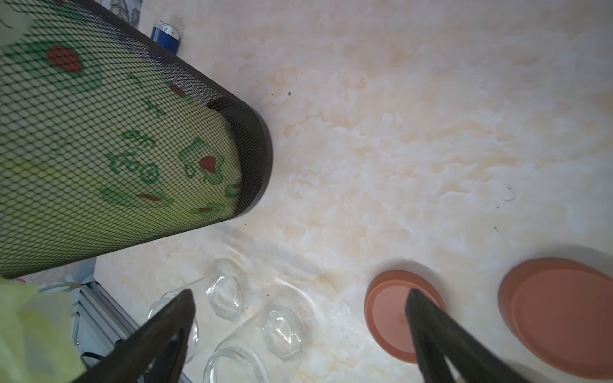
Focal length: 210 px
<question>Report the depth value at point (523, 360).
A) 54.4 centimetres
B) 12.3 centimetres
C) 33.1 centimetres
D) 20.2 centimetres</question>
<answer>D)</answer>
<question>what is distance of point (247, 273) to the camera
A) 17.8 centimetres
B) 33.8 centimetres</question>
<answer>B)</answer>
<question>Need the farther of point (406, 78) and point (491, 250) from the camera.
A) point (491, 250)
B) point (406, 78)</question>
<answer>B)</answer>
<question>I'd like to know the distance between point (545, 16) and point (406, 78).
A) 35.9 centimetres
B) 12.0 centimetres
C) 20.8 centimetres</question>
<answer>B)</answer>
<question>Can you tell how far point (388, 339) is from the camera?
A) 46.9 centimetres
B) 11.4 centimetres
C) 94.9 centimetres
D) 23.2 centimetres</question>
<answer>D)</answer>
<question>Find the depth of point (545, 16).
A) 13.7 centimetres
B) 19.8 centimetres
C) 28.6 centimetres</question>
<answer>B)</answer>
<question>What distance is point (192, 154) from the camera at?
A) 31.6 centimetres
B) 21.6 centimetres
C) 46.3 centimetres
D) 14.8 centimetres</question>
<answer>B)</answer>
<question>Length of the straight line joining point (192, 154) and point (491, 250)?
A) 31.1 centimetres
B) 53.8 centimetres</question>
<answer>A)</answer>
